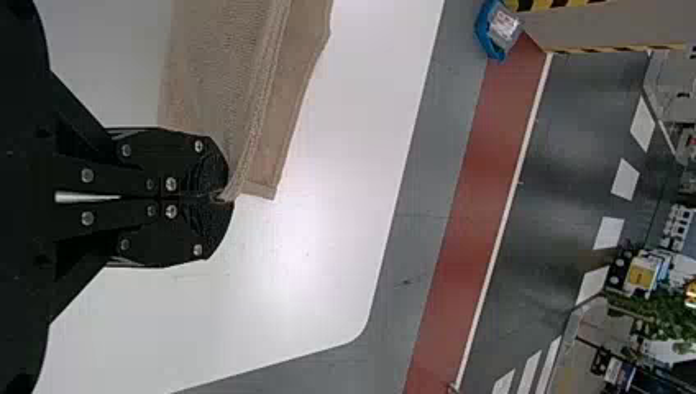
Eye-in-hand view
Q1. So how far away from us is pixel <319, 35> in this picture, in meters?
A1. About 0.387 meters.

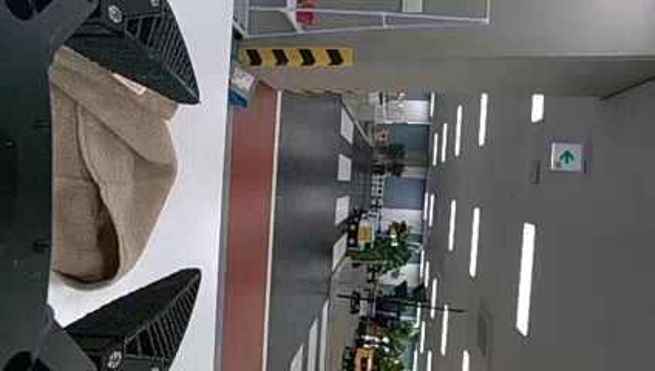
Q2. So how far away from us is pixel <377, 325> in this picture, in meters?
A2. About 11.702 meters.

